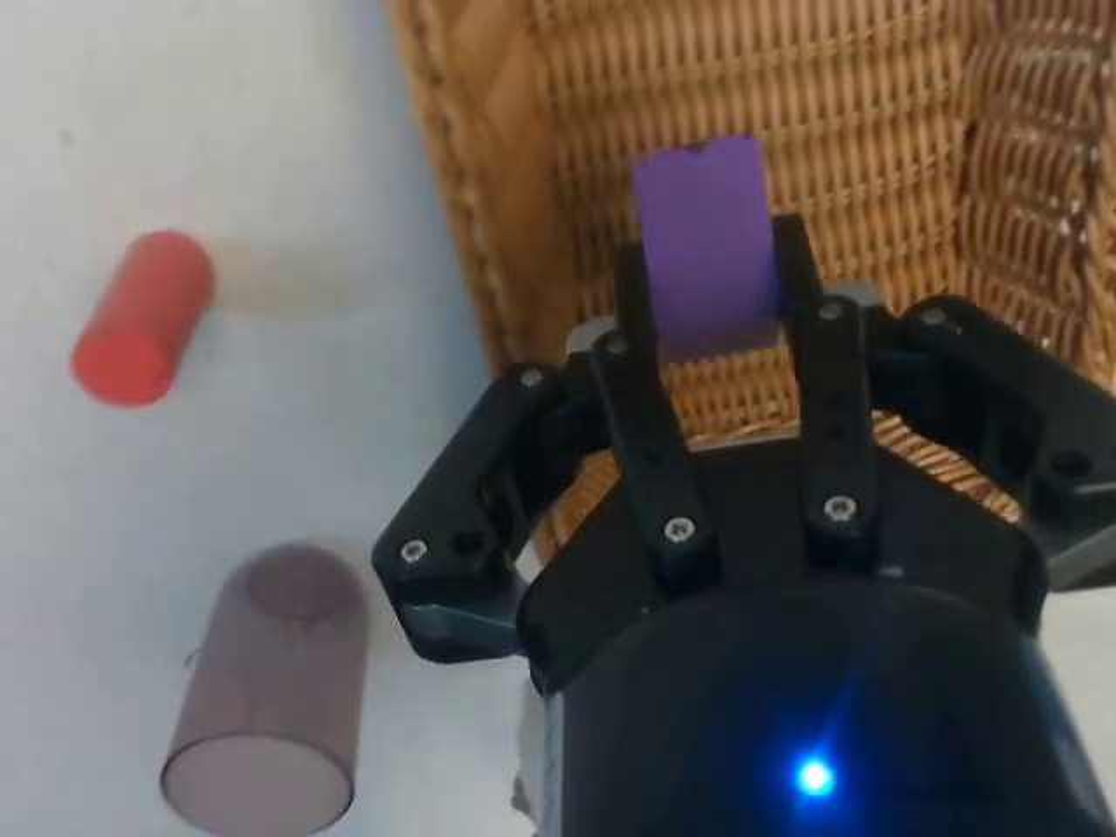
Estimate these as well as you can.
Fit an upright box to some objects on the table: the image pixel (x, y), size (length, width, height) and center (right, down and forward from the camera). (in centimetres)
red cylinder: [131, 349]; [2.8, 2.8, 6.3]; [-13.1, -3.5, 34.5] cm

